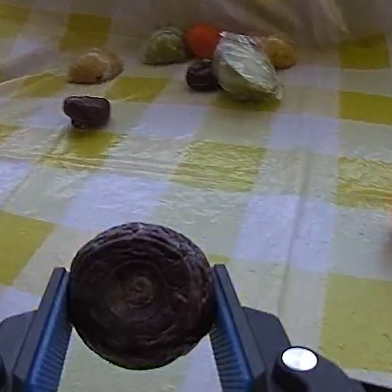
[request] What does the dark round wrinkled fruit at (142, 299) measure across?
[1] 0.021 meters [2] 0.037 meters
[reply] 2
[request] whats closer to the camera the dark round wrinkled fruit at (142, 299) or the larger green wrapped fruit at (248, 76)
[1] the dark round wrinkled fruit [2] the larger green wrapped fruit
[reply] 1
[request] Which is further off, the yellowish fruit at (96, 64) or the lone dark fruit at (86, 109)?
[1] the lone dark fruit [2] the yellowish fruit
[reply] 2
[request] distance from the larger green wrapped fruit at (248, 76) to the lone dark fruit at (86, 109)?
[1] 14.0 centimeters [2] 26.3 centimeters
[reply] 1
